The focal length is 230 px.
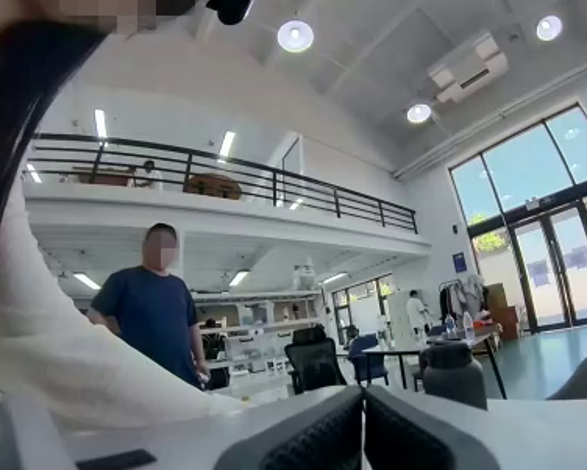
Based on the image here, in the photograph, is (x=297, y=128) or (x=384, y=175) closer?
(x=297, y=128)

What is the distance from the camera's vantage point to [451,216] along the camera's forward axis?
14.482ft

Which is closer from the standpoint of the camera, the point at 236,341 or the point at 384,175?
the point at 236,341

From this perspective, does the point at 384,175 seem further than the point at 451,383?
Yes

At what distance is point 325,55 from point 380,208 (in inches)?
125.13

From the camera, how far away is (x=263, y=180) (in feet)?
13.583

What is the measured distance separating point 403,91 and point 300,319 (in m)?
4.889

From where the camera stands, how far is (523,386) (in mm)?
1248

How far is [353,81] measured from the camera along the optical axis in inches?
170.60

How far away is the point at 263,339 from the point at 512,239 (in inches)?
188.53

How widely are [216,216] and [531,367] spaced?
435.5cm

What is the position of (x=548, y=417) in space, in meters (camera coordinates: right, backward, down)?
(0.496, -0.204, 0.369)

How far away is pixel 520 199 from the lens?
3167mm

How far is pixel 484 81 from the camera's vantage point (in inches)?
129.31

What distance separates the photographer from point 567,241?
2302 millimetres

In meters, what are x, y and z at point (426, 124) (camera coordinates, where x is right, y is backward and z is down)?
(3.010, -4.872, -2.790)

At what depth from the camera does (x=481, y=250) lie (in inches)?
150.29

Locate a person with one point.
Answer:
[156, 300]
